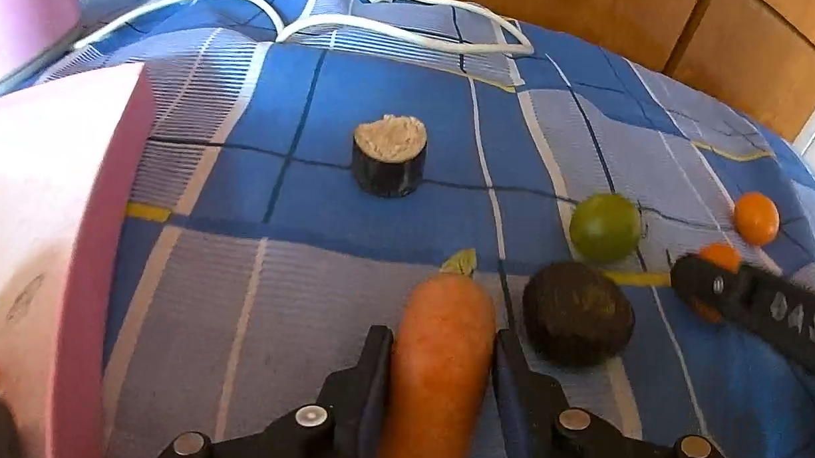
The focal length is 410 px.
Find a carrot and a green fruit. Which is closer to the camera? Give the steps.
Carrot: at (442, 352), depth ≈ 10.4 cm
Green fruit: at (604, 227), depth ≈ 16.7 cm
Compare the depths: 10.4 < 16.7
Answer: carrot
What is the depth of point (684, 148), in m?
0.299
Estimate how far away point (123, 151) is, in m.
0.121
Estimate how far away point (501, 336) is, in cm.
11.3
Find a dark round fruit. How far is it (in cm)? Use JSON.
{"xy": [578, 316], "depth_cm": 13.1}
